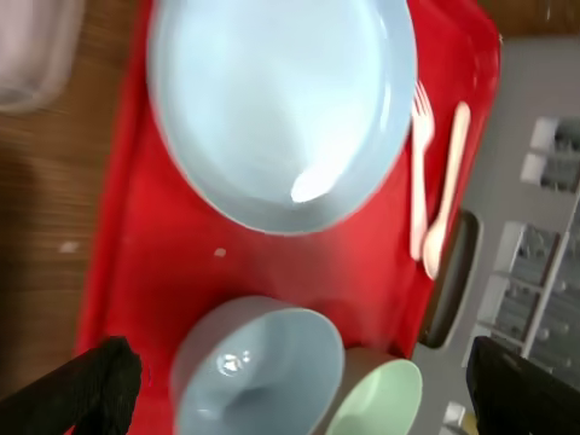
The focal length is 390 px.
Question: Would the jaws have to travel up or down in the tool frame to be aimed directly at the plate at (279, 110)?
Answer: up

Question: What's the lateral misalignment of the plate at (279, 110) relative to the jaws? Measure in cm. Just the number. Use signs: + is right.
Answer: -1.5

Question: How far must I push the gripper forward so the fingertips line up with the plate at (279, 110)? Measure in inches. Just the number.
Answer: 7.1

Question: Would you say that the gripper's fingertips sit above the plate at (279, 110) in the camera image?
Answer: no

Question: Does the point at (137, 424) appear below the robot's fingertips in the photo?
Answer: yes

